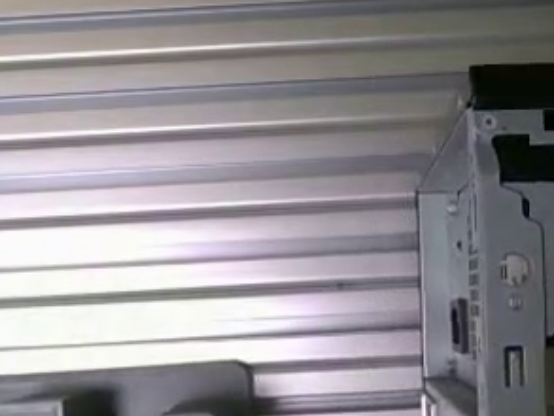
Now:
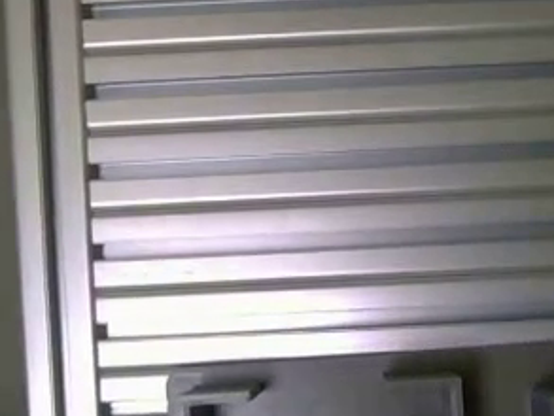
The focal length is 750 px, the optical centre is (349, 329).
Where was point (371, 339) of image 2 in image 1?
[19, 361]
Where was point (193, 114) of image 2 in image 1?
out of view
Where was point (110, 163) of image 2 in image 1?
out of view
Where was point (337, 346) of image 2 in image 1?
out of view
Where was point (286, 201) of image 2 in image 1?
out of view
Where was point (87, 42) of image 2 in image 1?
out of view
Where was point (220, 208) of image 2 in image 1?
out of view
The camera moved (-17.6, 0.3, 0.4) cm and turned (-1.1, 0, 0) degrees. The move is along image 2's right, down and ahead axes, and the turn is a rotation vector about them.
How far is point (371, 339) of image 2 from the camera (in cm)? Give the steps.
Same point in image 1: (19, 361)
Lens distortion: small
Corrected for the turn = (19, 361) rotated by (1.1, 0, 0) degrees = (19, 347)
Shift in x = 19 − 371 = -352 px
Pixels from centre = 19 − 349 = -330 px
Depth = (focal length × move right − pixels from centre × move ahead) ÷ shift = (750 × (-17.6) − (-330) × 0.4) ÷ (-352) = (-13200 − (-132)) ÷ (-352) = -13068 ÷ (-352) = 37.1 cm
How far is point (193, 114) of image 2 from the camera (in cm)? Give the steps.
Same point in image 1: out of view, so can't triangulate
Estimated depth ≈ 36.9 cm
